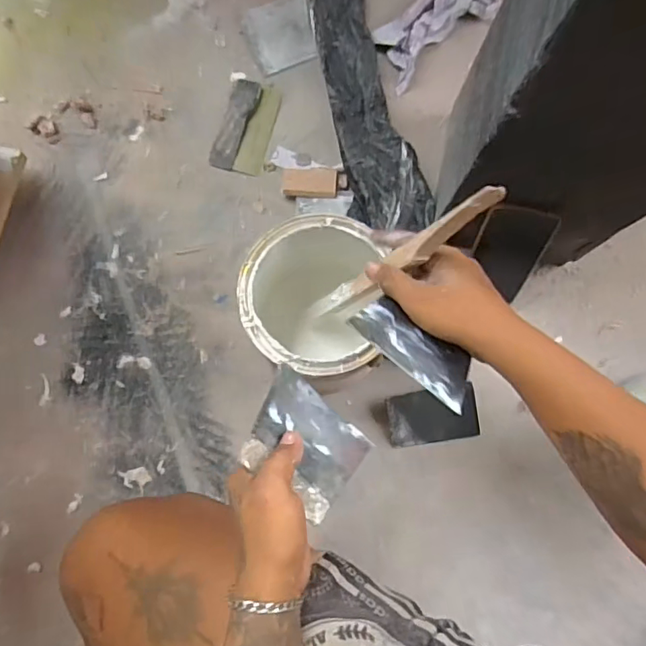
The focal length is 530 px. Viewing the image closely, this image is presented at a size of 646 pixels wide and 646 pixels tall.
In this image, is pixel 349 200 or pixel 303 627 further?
pixel 349 200

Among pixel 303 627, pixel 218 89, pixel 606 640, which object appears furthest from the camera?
pixel 218 89

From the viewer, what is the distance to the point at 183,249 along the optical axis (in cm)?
76.5

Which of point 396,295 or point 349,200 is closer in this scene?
point 396,295

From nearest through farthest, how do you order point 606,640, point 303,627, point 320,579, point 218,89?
point 303,627, point 320,579, point 606,640, point 218,89

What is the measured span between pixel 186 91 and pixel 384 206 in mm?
369

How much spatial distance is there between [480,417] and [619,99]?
0.394m

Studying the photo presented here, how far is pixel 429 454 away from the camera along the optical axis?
2.334 feet

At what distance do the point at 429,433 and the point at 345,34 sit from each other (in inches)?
22.99

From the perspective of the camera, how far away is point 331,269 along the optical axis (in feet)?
2.352

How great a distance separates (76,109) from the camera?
80.8 cm

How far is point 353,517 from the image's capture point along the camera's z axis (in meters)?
0.687

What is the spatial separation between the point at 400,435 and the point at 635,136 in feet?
1.405

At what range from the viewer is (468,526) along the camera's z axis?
0.706m

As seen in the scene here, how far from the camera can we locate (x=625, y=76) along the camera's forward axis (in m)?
0.527

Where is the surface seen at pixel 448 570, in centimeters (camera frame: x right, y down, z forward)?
(16.5, 32.6, 69.8)

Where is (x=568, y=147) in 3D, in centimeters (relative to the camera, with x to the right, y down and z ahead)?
(27.4, -19.6, 60.3)

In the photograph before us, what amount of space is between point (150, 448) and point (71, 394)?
0.437 ft

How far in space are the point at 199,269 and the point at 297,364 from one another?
1.008ft

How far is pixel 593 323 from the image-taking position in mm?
770

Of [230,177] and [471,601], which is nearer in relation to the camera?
[471,601]

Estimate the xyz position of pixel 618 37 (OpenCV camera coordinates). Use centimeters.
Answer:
(28.2, -27.3, 51.9)

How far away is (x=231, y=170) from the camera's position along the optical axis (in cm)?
79.0
